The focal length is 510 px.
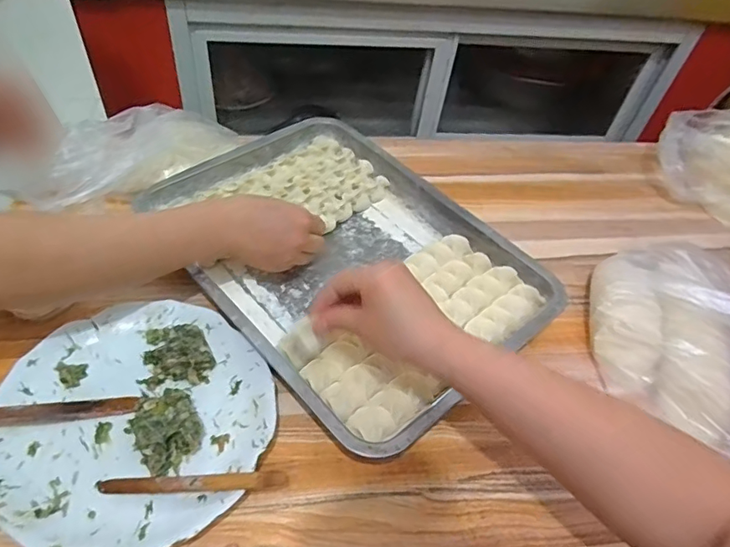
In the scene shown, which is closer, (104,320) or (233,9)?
(104,320)

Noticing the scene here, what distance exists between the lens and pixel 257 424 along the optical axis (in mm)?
404

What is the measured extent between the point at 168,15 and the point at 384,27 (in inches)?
14.09

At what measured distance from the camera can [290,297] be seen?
52.2 centimetres

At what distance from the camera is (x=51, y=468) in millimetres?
372

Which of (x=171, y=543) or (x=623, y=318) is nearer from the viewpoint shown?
(x=171, y=543)

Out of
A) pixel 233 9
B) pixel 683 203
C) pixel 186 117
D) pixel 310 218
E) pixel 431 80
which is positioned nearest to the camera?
pixel 310 218

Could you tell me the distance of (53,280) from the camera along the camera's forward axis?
35.5 centimetres

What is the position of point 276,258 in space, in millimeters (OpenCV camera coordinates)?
(-85, -13, 486)

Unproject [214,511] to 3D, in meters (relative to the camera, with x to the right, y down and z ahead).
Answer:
(-0.108, 0.171, 0.352)

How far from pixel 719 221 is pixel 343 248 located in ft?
1.623

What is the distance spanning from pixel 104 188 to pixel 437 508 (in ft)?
1.456

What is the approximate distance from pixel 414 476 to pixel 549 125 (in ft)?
3.195

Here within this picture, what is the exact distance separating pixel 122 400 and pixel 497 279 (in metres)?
0.376

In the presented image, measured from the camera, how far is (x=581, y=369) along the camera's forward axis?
0.506 meters

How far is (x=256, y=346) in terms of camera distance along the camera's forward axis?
17.16 inches

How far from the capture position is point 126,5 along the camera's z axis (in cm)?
81.0

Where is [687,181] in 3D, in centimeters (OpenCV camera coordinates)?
(42.0, -11.8, 69.9)

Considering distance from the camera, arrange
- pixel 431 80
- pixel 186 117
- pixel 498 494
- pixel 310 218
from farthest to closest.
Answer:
1. pixel 431 80
2. pixel 186 117
3. pixel 310 218
4. pixel 498 494

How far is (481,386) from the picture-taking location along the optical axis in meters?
0.353

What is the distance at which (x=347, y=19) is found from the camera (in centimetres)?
90.8

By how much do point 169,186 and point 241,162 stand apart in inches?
3.54
